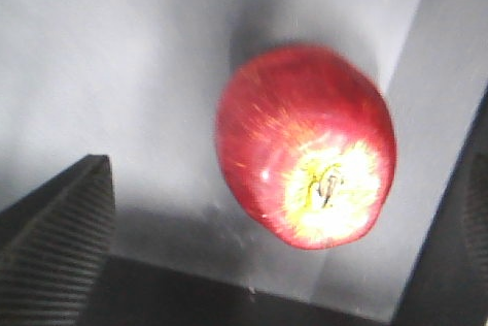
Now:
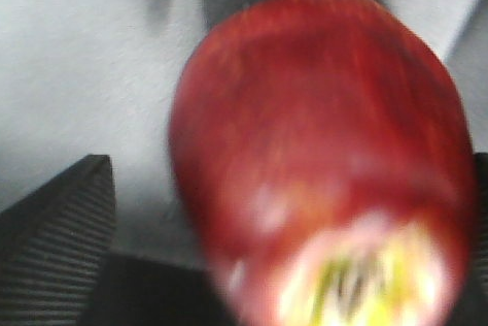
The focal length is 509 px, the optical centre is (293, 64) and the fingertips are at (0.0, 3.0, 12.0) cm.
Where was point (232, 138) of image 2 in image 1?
[256, 111]
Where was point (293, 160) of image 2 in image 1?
[291, 115]
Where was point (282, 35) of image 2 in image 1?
[281, 63]
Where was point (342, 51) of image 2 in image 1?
[315, 66]
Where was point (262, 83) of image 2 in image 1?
[272, 83]
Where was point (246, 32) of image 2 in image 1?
[261, 65]
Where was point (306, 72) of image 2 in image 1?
[296, 76]
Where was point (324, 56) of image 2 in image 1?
[305, 68]
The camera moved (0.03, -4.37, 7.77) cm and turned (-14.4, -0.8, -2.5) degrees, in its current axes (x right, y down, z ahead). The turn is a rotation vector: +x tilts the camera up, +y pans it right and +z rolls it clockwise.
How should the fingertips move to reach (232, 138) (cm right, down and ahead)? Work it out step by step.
Same point in image 1: (256, 111)
Lens distortion: small
Corrected for the turn = (256, 111) rotated by (14.4, 0.8, 2.5) degrees = (264, -19)
Parallax in y = -19 - 138 = -157 px
Pixels from centre = -19 - 64 = -83 px
Depth = (focal length * move down - pixels from centre * move ahead) / parallax = (509 * (-4.37) - (-83) * 7.77) / (-157) = (-2224.33 - (-644.91)) / (-157) = -1579.42 / (-157) = 10.1 cm
Right of the camera = (x - centre x) * depth / focal length = (232 - 293) * 10.1 / 509 = -1.2 cm
Down from the camera = (y - centre y) * depth / focal length = (138 - 64) * 10.1 / 509 = 1.5 cm
Offset = (right, down, depth) - fingertips = (-1.2, 1.5, 10.1) - (0.0, 3.0, 12.0) = (-1.2, -1.5, -1.9) cm
Between the fingers? no
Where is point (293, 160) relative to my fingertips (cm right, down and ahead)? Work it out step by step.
Same point in image 1: (291, 115)
Lens distortion: small
Corrected for the turn = (291, 115) rotated by (14.4, 0.8, 2.5) degrees = (299, -14)
Parallax in y = -14 - 160 = -174 px
Pixels from centre = -14 - 64 = -78 px
Depth = (focal length * move down - pixels from centre * move ahead) / parallax = (509 * (-4.37) - (-78) * 7.77) / (-174) = (-2224.33 - (-606.06)) / (-174) = -1618.27 / (-174) = 9.3 cm
Right of the camera = (x - centre x) * depth / focal length = (293 - 293) * 9.3 / 509 = 0.0 cm
Down from the camera = (y - centre y) * depth / focal length = (160 - 64) * 9.3 / 509 = 1.8 cm
Offset = (right, down, depth) - fingertips = (0.0, 1.8, 9.3) - (0.0, 3.0, 12.0) = (0.0, -1.2, -2.7) cm
Between the fingers? no
